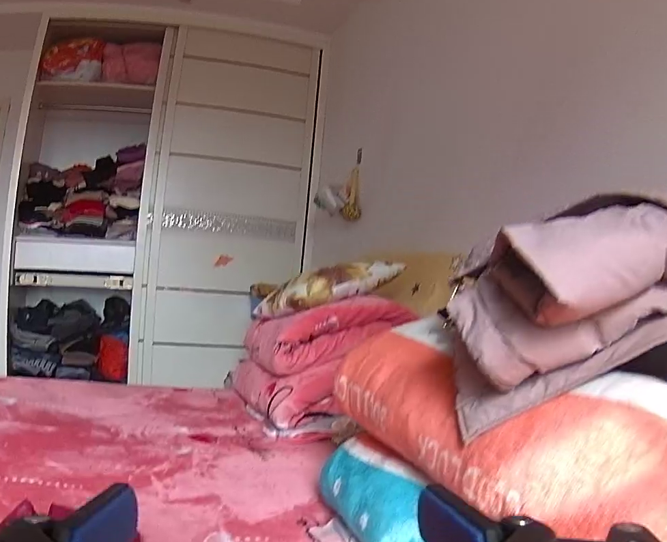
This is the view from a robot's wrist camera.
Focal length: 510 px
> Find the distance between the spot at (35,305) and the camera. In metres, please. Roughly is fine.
About 2.5m.
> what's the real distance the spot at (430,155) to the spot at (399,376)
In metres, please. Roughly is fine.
About 1.2m.
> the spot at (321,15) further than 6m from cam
Nope.
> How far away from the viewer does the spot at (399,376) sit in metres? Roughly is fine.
About 0.6m.
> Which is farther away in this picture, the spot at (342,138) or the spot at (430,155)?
The spot at (342,138).
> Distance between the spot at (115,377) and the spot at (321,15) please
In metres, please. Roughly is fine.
About 2.3m.
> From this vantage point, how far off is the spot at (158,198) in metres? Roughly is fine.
About 2.5m.
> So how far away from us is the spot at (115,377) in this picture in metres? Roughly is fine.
About 2.5m.
